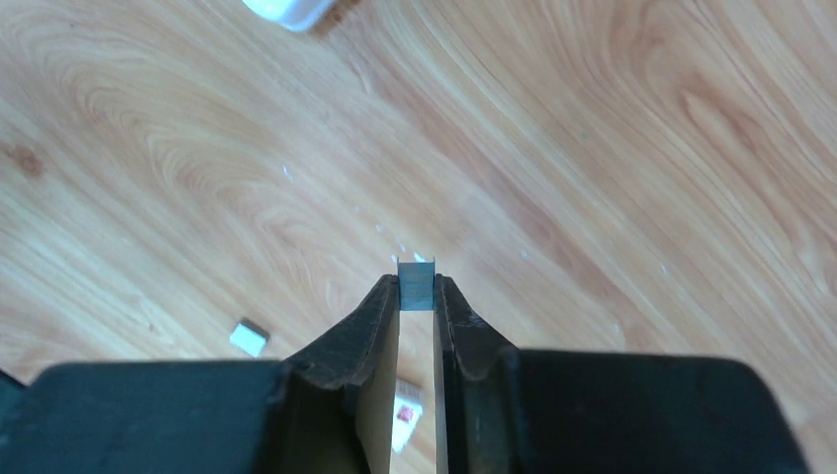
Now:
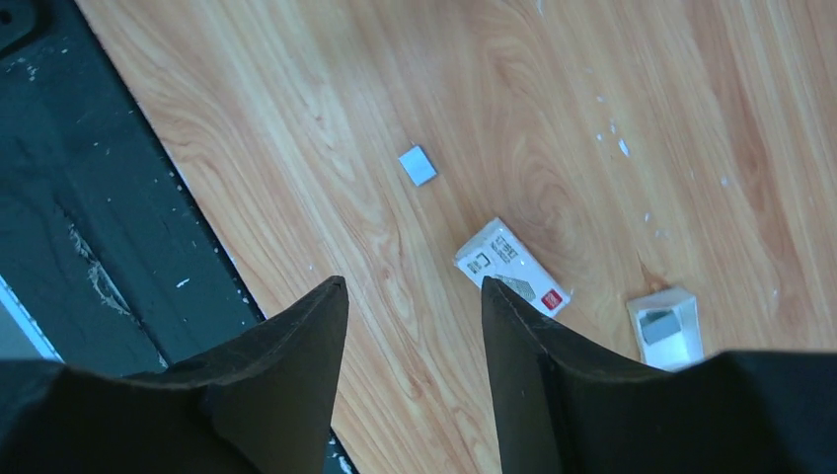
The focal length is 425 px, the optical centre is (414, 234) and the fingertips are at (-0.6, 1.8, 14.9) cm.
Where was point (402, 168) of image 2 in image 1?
[237, 346]
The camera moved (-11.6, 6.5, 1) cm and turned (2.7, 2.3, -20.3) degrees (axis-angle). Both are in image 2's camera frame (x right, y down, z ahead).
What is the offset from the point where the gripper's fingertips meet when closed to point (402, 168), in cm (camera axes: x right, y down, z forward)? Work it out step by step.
In image 1: (237, 346)
Lens distortion: small
With the camera's turn undone = (237, 346) rotated by (-2.7, -2.3, 20.3) degrees = (183, 296)
Parallax in x = 183 - 402 = -219 px
Pixels from centre = 183 - 414 = -231 px
Depth = (focal length * move right - pixels from centre * move ahead) / parallax = (425 * (-11.6) - (-231) * 1) / (-219) = (-4930 - (-231)) / (-219) = -4699 / (-219) = 21.5 cm
Right of the camera = (x - centre x) * depth / focal length = (402 - 414) * 21.5 / 425 = -0.6 cm
Down from the camera = (y - centre y) * depth / focal length = (168 - 234) * 21.5 / 425 = -3.3 cm
From the fingertips = (right, down, depth) - fingertips = (-0.6, -3.3, 21.5) - (-0.6, 1.8, 14.9) = (0.0, -5.1, 6.6) cm
Between the fingers? no
